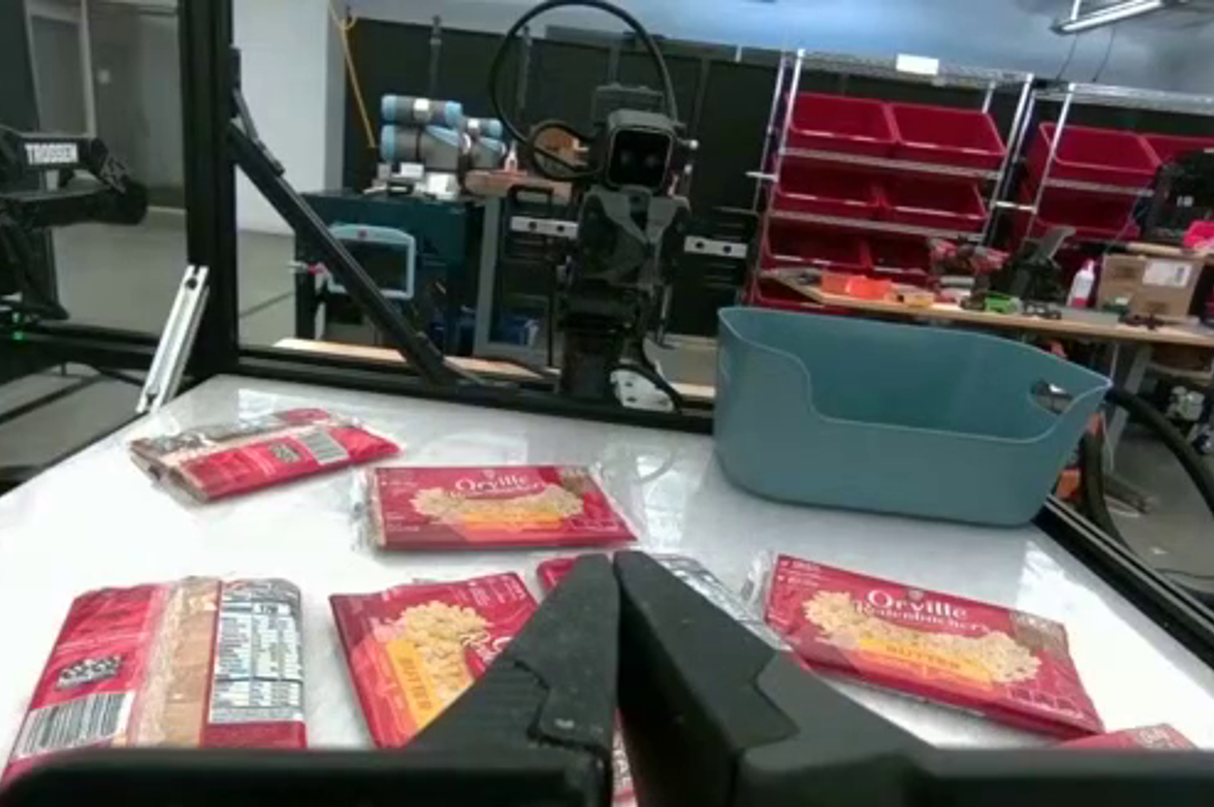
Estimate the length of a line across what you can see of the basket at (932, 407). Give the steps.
Actual size ≈ 25.2 cm
Opposite edges: (717, 398), (1077, 440)
Size in pixels = √((1077 - 717)² + (440 - 398)²) = 362 px
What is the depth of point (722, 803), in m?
0.062
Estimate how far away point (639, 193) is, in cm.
57.1
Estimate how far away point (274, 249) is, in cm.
387.3
